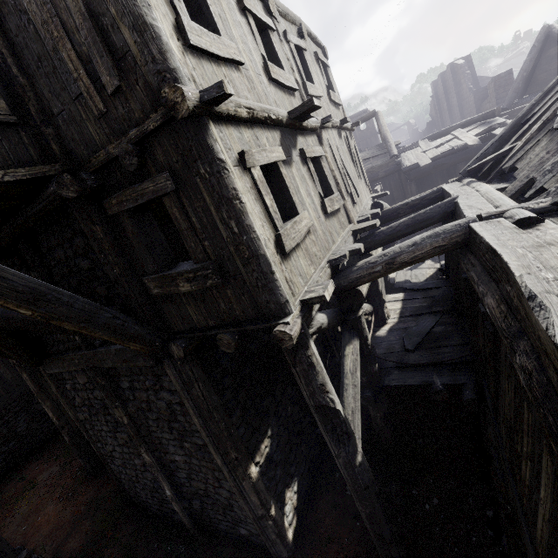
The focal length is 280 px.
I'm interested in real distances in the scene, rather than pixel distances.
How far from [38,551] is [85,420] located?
423cm

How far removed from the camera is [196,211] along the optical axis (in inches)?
137

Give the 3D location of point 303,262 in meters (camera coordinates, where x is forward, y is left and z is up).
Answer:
(4.43, -0.39, 0.26)

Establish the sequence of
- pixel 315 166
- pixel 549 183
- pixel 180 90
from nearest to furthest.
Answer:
pixel 180 90 < pixel 549 183 < pixel 315 166

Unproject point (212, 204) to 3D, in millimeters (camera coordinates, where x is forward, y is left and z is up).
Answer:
(3359, 803, 898)

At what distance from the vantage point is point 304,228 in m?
4.62

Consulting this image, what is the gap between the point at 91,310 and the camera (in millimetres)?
3816

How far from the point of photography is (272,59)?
598cm

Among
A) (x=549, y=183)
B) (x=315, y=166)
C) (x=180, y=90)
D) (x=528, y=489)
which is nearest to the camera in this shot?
(x=180, y=90)

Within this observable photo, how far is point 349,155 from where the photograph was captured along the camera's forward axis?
9297 millimetres

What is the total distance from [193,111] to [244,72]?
2203mm

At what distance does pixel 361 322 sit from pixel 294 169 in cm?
318

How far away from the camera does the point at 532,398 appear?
2.10m

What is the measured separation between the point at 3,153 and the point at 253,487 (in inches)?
257

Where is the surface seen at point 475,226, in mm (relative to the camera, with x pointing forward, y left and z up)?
(3803, -2680, 719)

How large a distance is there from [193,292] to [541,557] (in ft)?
15.7

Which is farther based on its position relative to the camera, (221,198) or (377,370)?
(377,370)

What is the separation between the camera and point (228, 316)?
402cm

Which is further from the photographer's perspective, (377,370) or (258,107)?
(377,370)

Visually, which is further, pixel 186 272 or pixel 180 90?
pixel 186 272

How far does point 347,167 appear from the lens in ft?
27.2

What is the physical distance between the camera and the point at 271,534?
557 centimetres

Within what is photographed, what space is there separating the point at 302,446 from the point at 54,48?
27.9 feet
